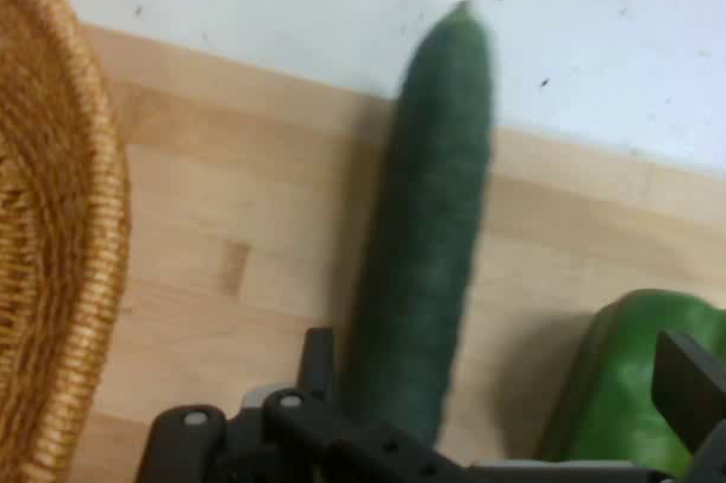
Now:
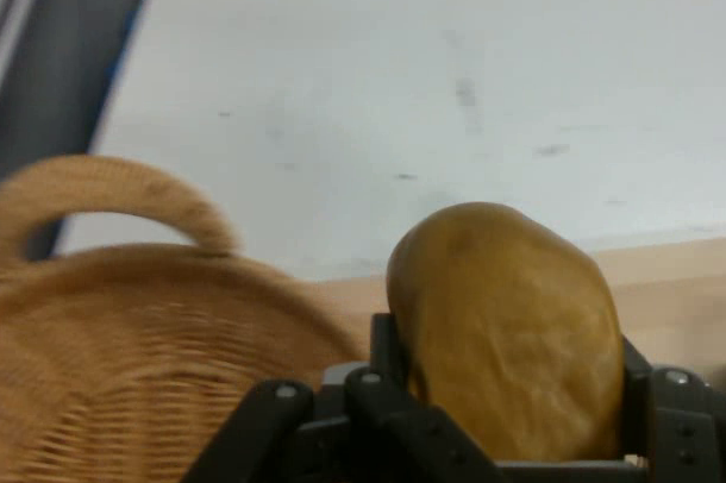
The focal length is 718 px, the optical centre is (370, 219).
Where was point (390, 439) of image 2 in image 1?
on the gripper
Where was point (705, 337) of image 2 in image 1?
[569, 271]
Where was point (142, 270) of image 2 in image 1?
out of view
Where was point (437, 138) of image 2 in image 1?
out of view
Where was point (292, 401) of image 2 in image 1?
on the gripper
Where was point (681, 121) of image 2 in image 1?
[661, 13]
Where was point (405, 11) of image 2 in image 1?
out of view
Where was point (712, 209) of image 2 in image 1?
[650, 131]
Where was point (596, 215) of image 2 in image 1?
[506, 87]
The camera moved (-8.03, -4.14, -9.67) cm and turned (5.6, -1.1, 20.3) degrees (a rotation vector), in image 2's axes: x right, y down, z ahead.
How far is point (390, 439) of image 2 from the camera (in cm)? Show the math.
Match in image 1: it moves with the camera, so can't triangulate
Estimated depth ≈ 11.1 cm
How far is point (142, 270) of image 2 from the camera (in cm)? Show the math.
Match in image 1: out of view, so can't triangulate
Estimated depth ≈ 31.9 cm
